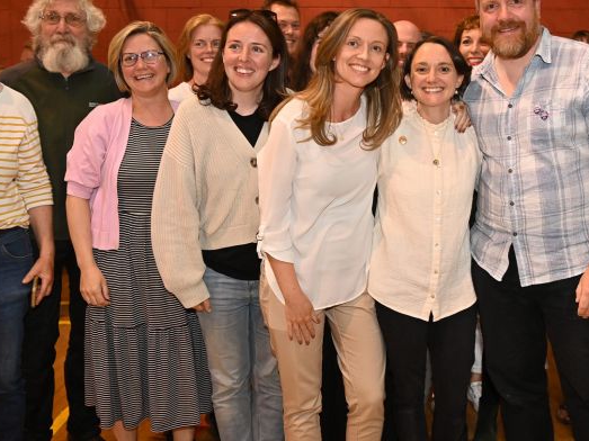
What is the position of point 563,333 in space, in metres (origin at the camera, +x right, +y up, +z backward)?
(0.93, -0.39, -2.60)

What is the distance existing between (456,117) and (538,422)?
1169mm

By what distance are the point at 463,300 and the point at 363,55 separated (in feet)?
3.01

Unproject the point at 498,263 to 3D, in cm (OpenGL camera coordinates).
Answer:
(71, -15, -262)

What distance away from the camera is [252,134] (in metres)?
2.73

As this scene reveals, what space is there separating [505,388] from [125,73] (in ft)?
6.09

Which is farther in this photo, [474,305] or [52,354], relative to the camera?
[52,354]

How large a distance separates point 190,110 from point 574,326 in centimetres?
154

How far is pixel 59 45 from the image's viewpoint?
3.30 meters

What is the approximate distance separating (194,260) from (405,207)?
0.79 m

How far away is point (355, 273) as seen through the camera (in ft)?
8.52

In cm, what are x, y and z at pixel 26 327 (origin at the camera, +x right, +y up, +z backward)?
(-118, -47, -322)

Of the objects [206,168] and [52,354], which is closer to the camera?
[206,168]

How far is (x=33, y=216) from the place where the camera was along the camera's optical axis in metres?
2.85

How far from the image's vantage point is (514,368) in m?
2.73

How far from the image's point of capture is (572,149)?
2.55 m

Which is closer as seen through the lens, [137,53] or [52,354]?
[137,53]

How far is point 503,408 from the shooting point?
282 cm

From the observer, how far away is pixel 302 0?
8101 mm

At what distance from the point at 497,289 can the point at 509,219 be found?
254mm

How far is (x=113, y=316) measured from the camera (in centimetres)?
290
